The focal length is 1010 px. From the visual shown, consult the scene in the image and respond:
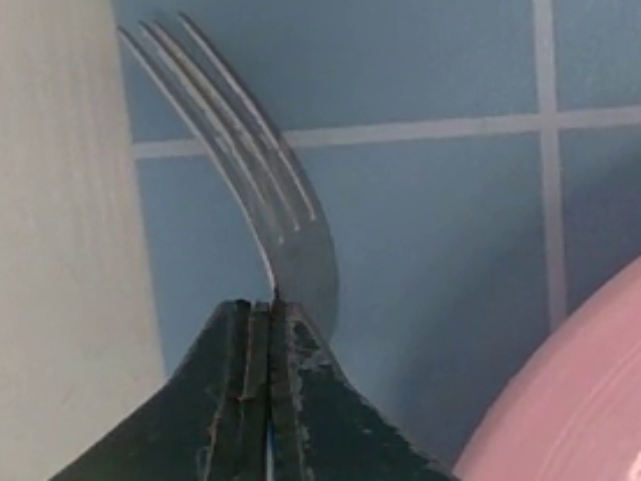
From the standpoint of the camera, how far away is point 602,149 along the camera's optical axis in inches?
6.54

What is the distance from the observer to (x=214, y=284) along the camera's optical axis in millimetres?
185

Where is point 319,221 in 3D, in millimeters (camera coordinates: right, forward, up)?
(0, 176, 3)

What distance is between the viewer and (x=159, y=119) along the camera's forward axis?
0.584 feet

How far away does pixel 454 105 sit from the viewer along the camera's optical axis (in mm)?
168

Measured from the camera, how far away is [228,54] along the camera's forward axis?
172 millimetres

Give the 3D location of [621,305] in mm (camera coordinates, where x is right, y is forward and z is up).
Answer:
(42, 145, -9)

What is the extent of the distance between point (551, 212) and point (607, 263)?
0.042 ft

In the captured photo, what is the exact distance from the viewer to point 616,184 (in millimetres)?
167

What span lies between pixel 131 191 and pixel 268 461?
3.76 inches

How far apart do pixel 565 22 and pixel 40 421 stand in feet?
0.405

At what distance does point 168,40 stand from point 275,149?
0.087 ft

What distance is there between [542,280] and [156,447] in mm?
99

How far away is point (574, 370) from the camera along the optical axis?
0.151 metres

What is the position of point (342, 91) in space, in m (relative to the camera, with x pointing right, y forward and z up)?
(0.004, 0.170, 0.025)

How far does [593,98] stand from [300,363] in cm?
7.7

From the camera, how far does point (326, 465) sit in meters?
0.086

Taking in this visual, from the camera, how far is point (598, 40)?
0.161 meters
